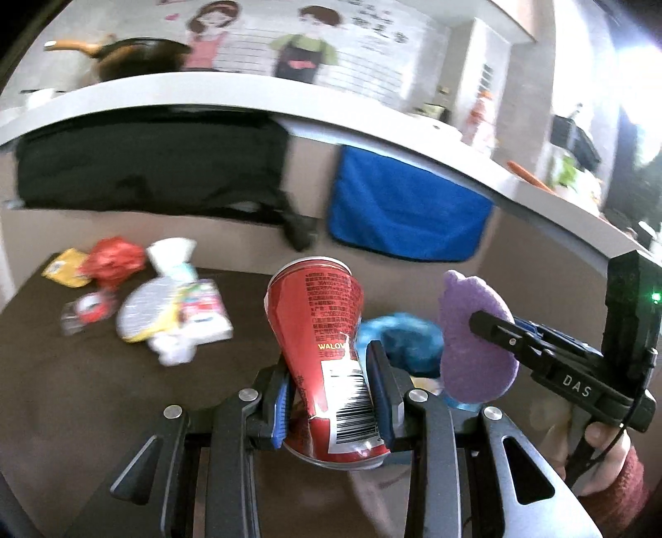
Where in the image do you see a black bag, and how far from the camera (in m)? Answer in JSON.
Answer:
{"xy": [153, 166], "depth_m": 0.298}

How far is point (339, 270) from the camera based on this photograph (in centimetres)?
12.9

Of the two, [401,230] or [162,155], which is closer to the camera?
[162,155]

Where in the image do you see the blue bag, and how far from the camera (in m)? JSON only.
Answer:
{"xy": [401, 339], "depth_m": 0.442}

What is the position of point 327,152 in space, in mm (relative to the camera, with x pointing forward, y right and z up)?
(366, -6, 200)

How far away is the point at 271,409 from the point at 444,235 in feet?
1.611

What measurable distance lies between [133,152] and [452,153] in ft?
1.765

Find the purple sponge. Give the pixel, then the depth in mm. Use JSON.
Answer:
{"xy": [472, 335], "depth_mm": 175}

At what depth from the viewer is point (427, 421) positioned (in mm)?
64

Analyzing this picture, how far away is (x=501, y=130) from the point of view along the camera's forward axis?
2.192 ft

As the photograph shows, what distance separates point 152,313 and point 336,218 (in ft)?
1.024

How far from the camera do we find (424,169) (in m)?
0.413

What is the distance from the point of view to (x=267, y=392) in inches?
3.18

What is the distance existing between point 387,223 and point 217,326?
32.2 cm

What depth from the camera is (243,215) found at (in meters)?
0.404

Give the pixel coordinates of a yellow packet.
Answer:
(66,267)

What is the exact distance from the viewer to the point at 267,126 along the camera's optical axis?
1.070 feet

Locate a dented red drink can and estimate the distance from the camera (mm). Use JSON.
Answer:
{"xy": [327, 331], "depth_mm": 100}

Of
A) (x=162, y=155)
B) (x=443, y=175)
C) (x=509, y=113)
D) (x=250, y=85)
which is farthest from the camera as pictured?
(x=509, y=113)

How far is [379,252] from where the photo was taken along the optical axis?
1.544ft

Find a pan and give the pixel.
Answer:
(137, 56)

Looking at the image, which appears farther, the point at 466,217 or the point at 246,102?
the point at 466,217

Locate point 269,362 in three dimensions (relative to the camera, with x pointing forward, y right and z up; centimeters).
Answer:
(29.5, -7.6, -10.1)
